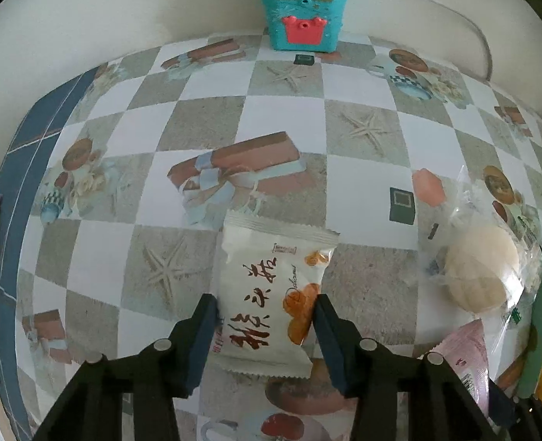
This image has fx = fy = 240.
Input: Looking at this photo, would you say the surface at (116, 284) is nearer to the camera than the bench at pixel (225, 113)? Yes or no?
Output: yes
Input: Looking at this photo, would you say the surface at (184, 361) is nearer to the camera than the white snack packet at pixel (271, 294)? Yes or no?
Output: yes
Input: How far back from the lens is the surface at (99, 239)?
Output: Relative to the camera, the surface at (99, 239) sits at a depth of 15.0 cm.
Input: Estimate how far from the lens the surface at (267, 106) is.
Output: The surface at (267, 106) appears at a camera distance of 17.8 cm.
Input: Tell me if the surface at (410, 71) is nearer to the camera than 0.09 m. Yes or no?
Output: no
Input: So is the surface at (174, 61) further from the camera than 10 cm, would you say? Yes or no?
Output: yes
